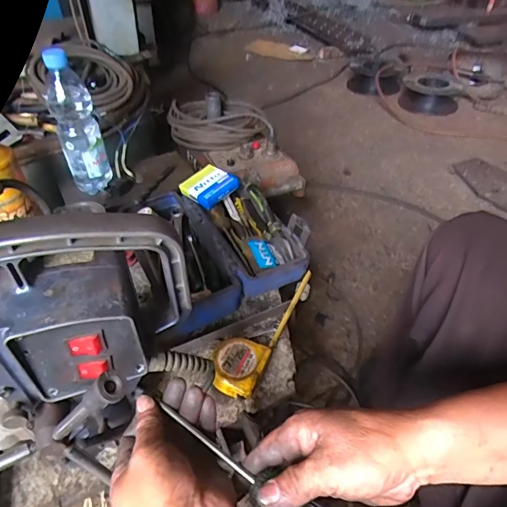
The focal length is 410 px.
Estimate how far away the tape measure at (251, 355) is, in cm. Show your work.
Opposite edges: (308, 270), (243, 398)
Physical size ≈ 21.4 cm
Size in the image = √((308 - 243)² + (398 - 270)²) = 144 px
Depth = focal length × physical size / size in the image = 410 × 21.4 / 144 = 60.9 cm
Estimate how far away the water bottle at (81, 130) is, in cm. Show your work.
Opposite edges: (49, 47), (100, 191)
Physical size ≈ 25.7 cm
Size in the image = √((100 - 49)² + (191 - 47)²) = 153 px
Depth = focal length × physical size / size in the image = 410 × 25.7 / 153 = 68.9 cm
